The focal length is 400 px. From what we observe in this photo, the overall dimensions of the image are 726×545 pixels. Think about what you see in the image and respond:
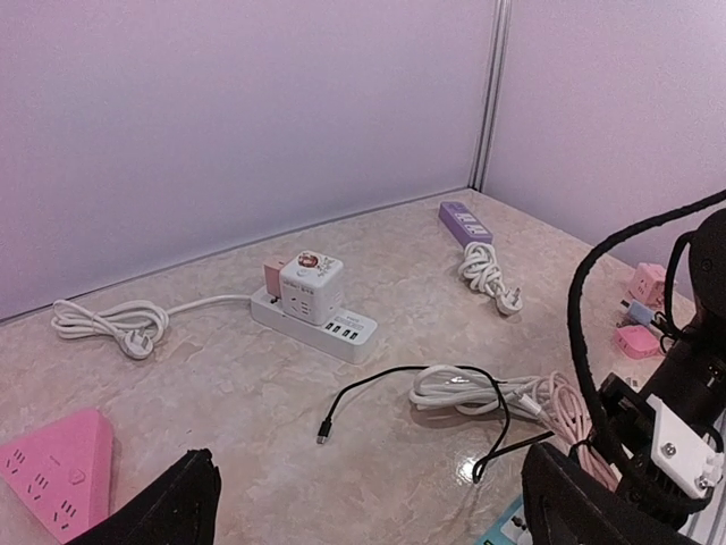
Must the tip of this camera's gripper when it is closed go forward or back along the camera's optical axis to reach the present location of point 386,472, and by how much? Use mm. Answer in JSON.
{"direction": "forward", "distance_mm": 233}

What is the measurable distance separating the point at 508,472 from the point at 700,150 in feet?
2.368

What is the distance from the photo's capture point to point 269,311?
18.63 inches

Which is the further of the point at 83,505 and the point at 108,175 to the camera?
the point at 108,175

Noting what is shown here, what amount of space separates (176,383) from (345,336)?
0.640ft

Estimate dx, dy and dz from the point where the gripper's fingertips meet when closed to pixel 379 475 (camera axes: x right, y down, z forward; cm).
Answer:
(1.2, 12.8, 23.0)

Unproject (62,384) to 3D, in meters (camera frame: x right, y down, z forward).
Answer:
(-0.346, 0.128, 0.357)

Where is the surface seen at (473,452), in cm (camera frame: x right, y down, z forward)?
(10.5, 17.2, 34.8)

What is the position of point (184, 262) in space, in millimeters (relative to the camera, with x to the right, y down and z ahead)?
(-300, -17, 624)

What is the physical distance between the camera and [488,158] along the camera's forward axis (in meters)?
1.017

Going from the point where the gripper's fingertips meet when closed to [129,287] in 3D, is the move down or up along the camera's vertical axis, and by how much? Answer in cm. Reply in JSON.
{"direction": "up", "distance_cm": 2.9}

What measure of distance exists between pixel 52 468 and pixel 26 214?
1.199 feet

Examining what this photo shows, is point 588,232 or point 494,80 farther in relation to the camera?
point 494,80

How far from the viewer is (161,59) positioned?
17.76 inches

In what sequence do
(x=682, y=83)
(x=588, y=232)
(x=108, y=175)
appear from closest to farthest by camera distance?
(x=108, y=175) → (x=682, y=83) → (x=588, y=232)

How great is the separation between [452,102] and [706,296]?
2.730 ft

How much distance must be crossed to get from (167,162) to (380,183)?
446mm

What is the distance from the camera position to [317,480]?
315mm

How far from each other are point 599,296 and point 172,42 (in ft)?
2.528

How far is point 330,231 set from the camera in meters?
0.721

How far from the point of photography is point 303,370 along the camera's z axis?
42.9 centimetres

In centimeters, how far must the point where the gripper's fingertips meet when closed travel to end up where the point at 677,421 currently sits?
16.3

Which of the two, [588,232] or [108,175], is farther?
[588,232]

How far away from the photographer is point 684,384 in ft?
0.573

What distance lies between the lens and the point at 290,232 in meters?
0.737

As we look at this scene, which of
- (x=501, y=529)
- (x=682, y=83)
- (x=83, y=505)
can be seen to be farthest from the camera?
(x=682, y=83)

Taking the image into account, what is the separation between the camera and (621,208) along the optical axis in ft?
2.488
